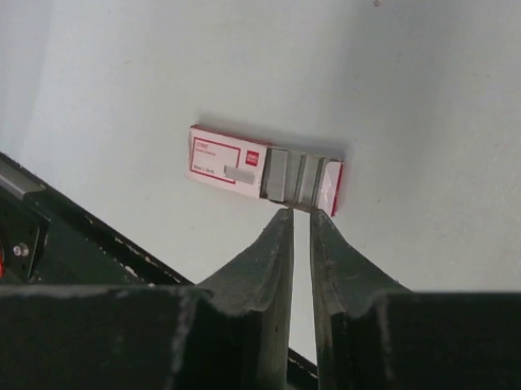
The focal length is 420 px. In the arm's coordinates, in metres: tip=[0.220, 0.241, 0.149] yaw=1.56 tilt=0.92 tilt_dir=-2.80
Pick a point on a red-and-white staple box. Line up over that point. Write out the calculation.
Red-and-white staple box: pixel (265, 172)
Where the gripper would land: (386, 186)
Offset right in the image ≈ -0.083 m
Offset up in the image ≈ 0.008 m
Image right, in the arm's axes = (cos(yaw), sin(yaw)) = (cos(1.56), sin(1.56)) = (0.011, 1.000)
Image up, in the arm's axes = (-sin(yaw), cos(yaw)) = (-1.000, 0.011)
Move = offset right × image right + offset up × image up = -0.083 × (0.011, 1.000) + 0.008 × (-1.000, 0.011) = (-0.009, -0.083) m
Goal = tip + move = (0.220, 0.241) + (-0.009, -0.083) = (0.211, 0.158) m
Length of the move = √((-0.009)² + (-0.083)²) = 0.083 m
Lined up to begin with (within 0.02 m)? 0.083 ≥ 0.02, so no
